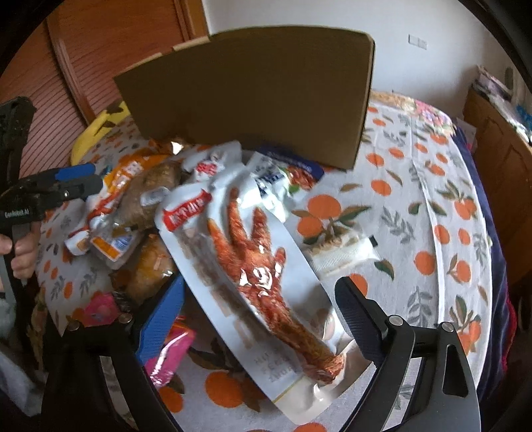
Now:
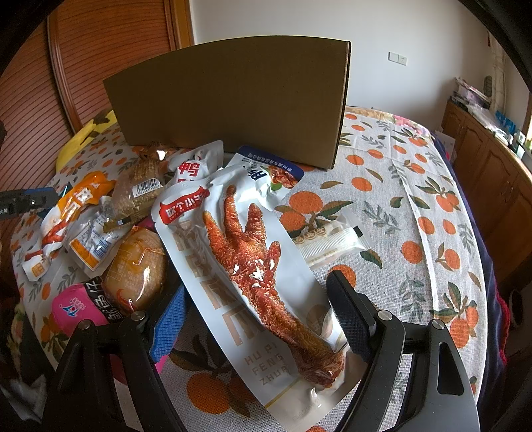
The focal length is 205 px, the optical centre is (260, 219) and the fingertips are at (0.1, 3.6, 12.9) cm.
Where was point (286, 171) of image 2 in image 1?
[306, 172]
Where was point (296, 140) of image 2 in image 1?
[316, 140]
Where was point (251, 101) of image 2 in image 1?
[269, 99]
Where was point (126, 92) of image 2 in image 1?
[137, 90]
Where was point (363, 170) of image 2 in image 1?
[383, 172]
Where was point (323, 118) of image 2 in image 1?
[345, 118]
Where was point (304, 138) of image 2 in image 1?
[324, 138]
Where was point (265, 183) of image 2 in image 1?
[282, 185]
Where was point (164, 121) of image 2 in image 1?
[179, 118]
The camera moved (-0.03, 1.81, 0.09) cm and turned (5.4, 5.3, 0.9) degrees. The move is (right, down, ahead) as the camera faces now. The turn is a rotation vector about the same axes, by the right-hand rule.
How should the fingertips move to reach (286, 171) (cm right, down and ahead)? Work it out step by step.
Same point in image 1: (306, 172)
Lens distortion: small
Corrected for the turn = (306, 172) rotated by (-5.4, -5.3, -0.9) degrees = (285, 192)
Disparity in y = 192 - 171 = 21 px
Pixels from centre = 192 - 219 = -27 px
Depth = (focal length * move down - pixels from centre * move ahead) / disparity = (205 * 1.81 - (-27) * 0.09) / 21 = (371.05 - (-2.43)) / 21 = 373.48 / 21 = 17.8 cm
Right of the camera = (x - centre x) * depth / focal length = (286 - 260) * 17.8 / 205 = 2.3 cm
Down from the camera = (y - centre y) * depth / focal length = (171 - 219) * 17.8 / 205 = -4.2 cm
Offset = (right, down, depth) - fingertips = (2.3, -4.2, 17.8) - (0.1, 3.6, 12.9) = (2.2, -7.8, 4.9) cm
Between the fingers? no
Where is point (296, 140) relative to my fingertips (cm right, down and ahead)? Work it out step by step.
Same point in image 1: (316, 140)
Lens distortion: small
Corrected for the turn = (316, 140) rotated by (-5.4, -5.3, -0.9) degrees = (294, 162)
Disparity in y = 162 - 140 = 22 px
Pixels from centre = 162 - 219 = -57 px
Depth = (focal length * move down - pixels from centre * move ahead) / disparity = (205 * 1.81 - (-57) * 0.09) / 22 = (371.05 - (-5.13)) / 22 = 376.18 / 22 = 17.1 cm
Right of the camera: about 3.1 cm
Down from the camera: about -7.0 cm
Offset = (right, down, depth) - fingertips = (3.1, -7.0, 17.1) - (0.1, 3.6, 12.9) = (3.0, -10.6, 4.2) cm
Between the fingers? no
